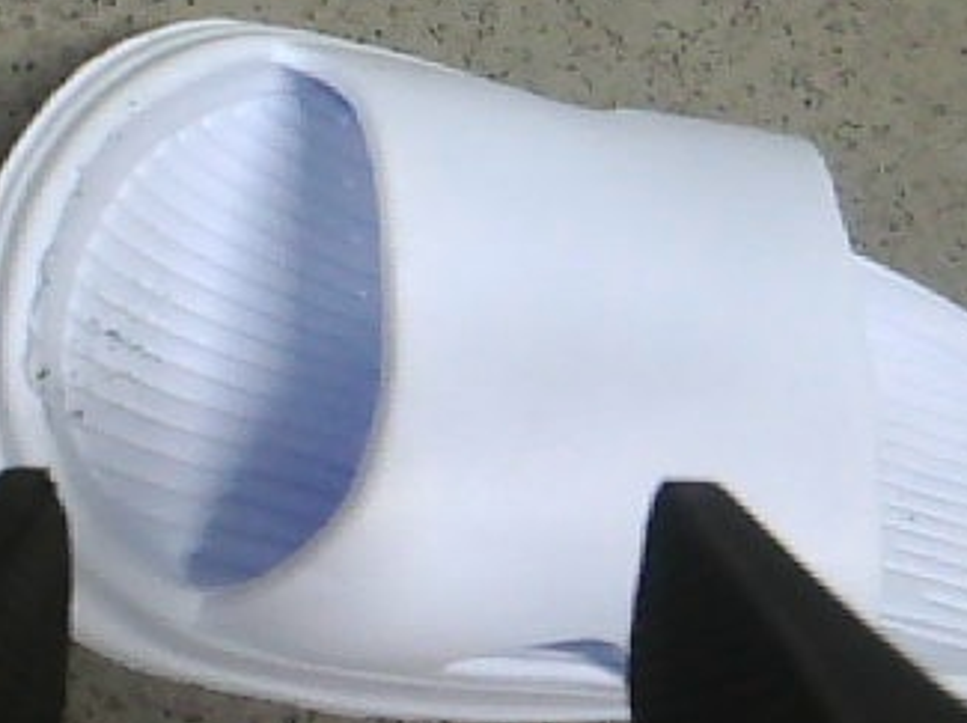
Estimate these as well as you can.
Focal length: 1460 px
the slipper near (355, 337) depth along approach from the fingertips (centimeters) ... 7
